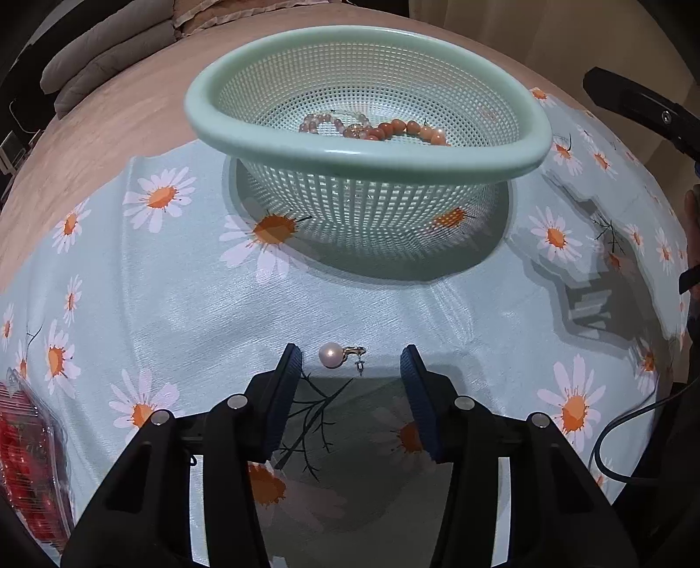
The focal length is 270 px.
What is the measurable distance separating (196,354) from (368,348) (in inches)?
3.33

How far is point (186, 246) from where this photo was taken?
0.443 ft

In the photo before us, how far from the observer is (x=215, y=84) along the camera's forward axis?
10.6 centimetres

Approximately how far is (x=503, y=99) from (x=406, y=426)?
204 mm

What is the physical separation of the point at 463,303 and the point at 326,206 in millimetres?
87

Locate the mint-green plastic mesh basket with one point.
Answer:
(367, 153)

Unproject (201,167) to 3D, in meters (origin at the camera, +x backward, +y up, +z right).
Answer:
(-0.163, 0.086, -0.109)

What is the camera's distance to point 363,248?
5.61 inches

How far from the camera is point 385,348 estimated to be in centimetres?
12.3

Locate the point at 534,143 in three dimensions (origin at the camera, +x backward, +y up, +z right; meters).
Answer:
(-0.080, 0.057, 0.076)

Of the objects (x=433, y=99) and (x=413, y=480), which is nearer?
(x=413, y=480)

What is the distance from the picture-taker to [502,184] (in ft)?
0.573

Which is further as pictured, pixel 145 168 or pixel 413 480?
pixel 145 168

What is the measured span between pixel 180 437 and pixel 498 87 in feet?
0.822

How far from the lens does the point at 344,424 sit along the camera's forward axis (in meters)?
0.107

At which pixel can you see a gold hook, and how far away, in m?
(337, 355), 0.121 m

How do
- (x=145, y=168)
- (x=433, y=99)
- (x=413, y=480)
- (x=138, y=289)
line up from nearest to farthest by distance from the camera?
(x=413, y=480), (x=138, y=289), (x=145, y=168), (x=433, y=99)

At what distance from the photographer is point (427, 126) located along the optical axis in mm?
179

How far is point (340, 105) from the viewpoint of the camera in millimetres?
203

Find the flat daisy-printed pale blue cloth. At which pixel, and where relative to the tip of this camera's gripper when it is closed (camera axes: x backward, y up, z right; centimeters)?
(183, 306), offset (0.8, 2.3, -8.6)
